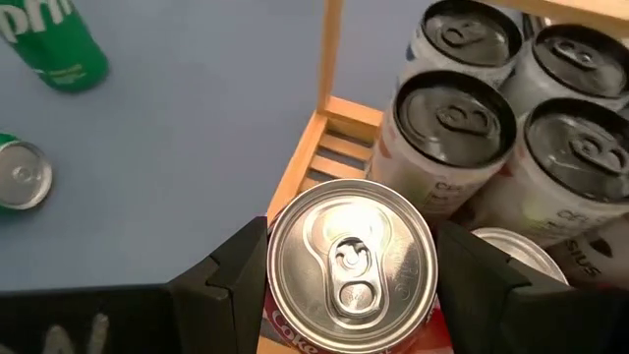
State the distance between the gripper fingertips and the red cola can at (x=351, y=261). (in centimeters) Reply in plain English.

The gap from the gripper tips to the red cola can at (x=351, y=261) is around 1.4 cm.

